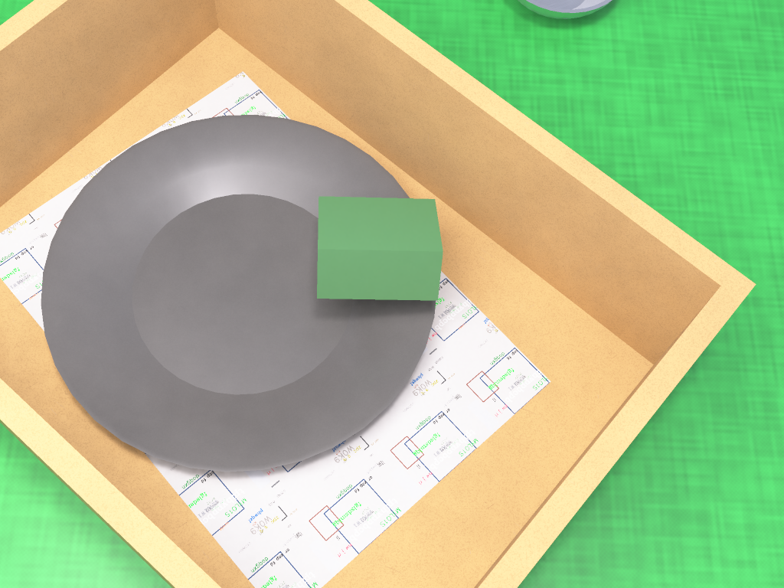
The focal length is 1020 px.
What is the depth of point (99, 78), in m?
0.638
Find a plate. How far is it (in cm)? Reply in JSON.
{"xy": [223, 298], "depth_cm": 62.2}
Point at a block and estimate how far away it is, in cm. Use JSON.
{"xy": [378, 249], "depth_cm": 56.1}
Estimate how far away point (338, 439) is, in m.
0.574
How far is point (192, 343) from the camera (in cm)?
60.9
